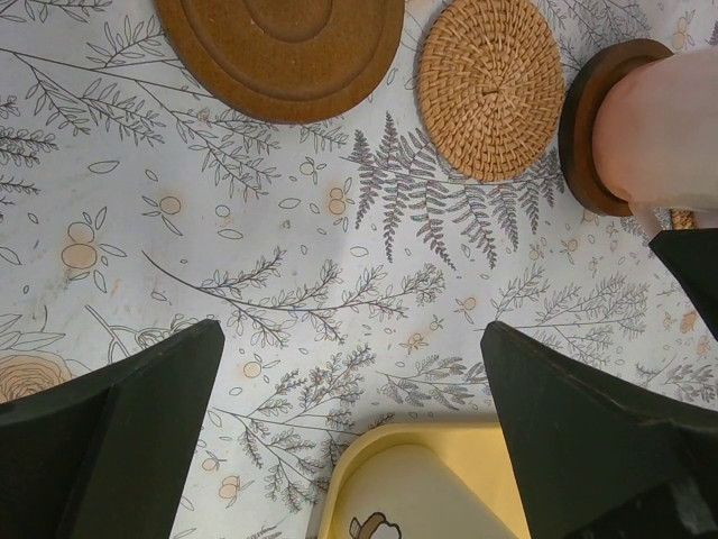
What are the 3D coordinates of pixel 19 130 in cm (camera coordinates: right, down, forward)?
(-13.1, -5.5, 16.5)

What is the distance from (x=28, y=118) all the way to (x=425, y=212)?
182 mm

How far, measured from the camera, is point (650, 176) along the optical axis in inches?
9.33

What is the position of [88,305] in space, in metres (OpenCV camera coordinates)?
(-0.118, 0.013, 0.186)

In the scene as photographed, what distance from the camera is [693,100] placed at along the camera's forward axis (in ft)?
0.68

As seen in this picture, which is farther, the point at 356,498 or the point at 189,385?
the point at 356,498

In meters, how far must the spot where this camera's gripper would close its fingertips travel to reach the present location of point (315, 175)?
0.10

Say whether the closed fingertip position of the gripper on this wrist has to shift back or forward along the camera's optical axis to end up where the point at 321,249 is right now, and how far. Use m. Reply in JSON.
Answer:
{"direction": "forward", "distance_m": 0.074}

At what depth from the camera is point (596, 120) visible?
10.29 inches

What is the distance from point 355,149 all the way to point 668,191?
17.2 centimetres

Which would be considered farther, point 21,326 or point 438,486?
point 438,486

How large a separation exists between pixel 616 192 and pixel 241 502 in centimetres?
28.8

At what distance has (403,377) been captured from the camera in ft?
0.85

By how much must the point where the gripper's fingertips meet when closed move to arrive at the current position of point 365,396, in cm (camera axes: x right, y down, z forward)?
(0.6, 5.2, 10.3)

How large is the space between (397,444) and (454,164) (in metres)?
0.17

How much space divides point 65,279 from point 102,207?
3.4 cm

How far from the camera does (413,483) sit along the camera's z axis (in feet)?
0.77

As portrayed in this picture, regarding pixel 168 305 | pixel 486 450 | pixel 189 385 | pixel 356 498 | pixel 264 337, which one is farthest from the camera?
pixel 486 450

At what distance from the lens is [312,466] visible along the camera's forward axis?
24.9 cm

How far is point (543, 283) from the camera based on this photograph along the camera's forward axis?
0.29 m

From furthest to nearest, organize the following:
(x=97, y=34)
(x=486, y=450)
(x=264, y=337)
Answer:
(x=486, y=450) → (x=264, y=337) → (x=97, y=34)

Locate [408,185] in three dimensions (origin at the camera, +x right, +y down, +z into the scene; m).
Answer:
(0.025, -0.048, 0.235)

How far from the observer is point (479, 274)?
267mm

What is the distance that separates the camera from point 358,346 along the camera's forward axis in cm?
24.4

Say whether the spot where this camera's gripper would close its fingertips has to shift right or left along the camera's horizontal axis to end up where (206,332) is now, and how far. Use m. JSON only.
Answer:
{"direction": "left", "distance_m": 0.045}

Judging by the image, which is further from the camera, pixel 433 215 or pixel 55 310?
pixel 433 215

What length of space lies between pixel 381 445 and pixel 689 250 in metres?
0.20
